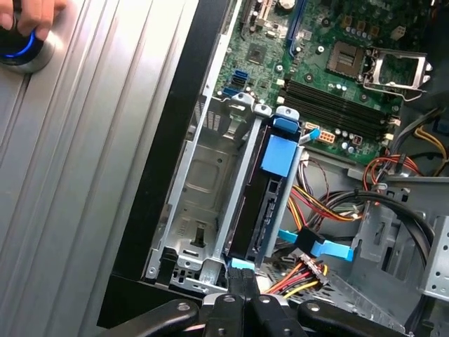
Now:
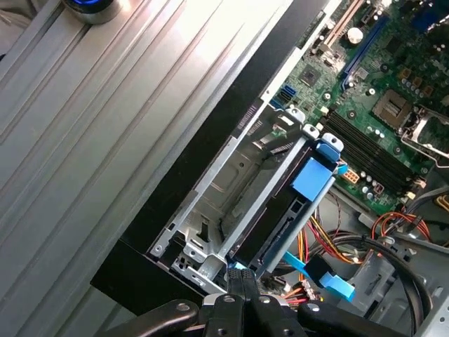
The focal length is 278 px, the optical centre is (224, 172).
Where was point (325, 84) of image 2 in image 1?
[273, 57]
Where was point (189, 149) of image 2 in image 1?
[148, 166]
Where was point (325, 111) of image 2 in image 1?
[281, 83]
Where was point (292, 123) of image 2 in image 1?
[243, 107]
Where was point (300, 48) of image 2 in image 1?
[225, 33]
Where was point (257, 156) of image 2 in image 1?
[232, 147]
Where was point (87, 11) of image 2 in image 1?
[22, 62]
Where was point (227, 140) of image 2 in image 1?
[183, 145]
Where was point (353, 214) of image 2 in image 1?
[341, 172]
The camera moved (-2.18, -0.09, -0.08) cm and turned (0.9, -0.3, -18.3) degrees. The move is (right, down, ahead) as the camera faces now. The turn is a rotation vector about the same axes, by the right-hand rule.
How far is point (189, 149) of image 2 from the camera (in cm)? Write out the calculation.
In image 1: (148, 166)
Lens distortion: small
Corrected for the turn = (148, 166) rotated by (-0.9, 0.3, 18.3) degrees = (155, 147)
Parallax in x = 155 - 189 = -34 px
Pixels from centre = 155 - 224 = -69 px
Depth = (focal length × move right - pixels from centre × move ahead) / parallax = (278 × (-2.18) - (-69) × (-0.08)) / (-34) = (-606.04 - 5.52) / (-34) = -611.56 / (-34) = 18.0 cm
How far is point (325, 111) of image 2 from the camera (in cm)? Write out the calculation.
In image 1: (281, 83)
Lens distortion: small
Corrected for the turn = (281, 83) rotated by (-0.9, 0.3, 18.3) degrees = (307, 110)
Parallax in x = 307 - 325 = -18 px
Pixels from centre = 307 - 224 = 83 px
Depth = (focal length × move right - pixels from centre × move ahead) / parallax = (278 × (-2.18) - 83 × (-0.08)) / (-18) = (-606.04 - (-6.64)) / (-18) = -599.4 / (-18) = 33.3 cm
